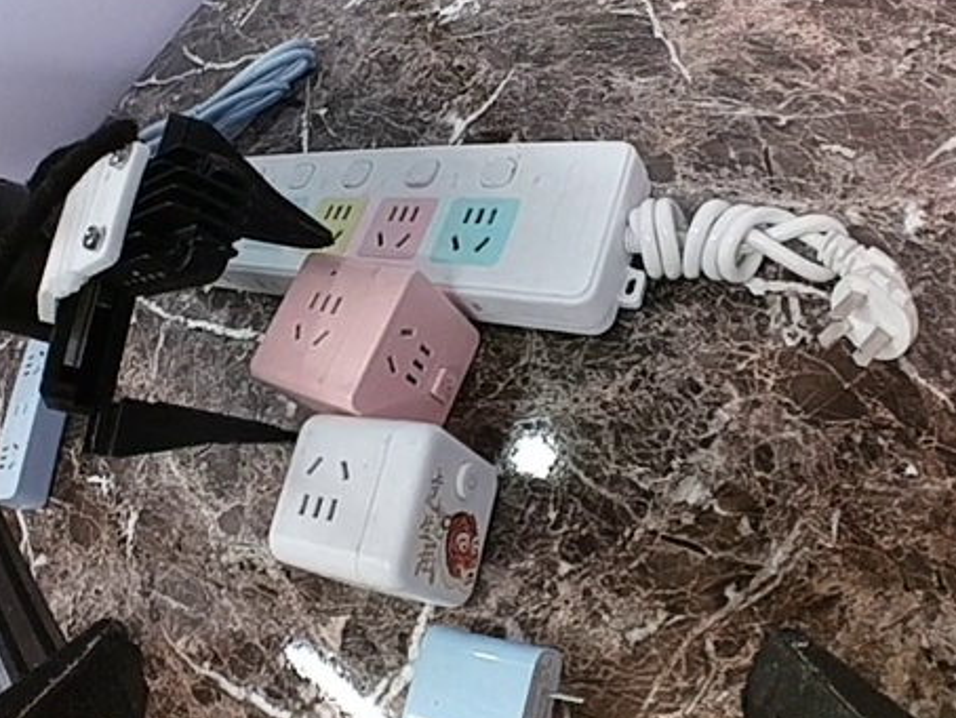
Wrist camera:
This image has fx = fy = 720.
jaw tips to the white power strip at (514, 228) forward along the approach axis: 21.5 cm
lens-to-white plug at (384, 502) distance: 22.3 cm
L/R of the white plug at (384, 502) w.r.t. gripper: left
the pink cube socket at (365, 340) depth: 26.1 cm
L/R of the white power strip at (514, 228) w.r.t. gripper: right
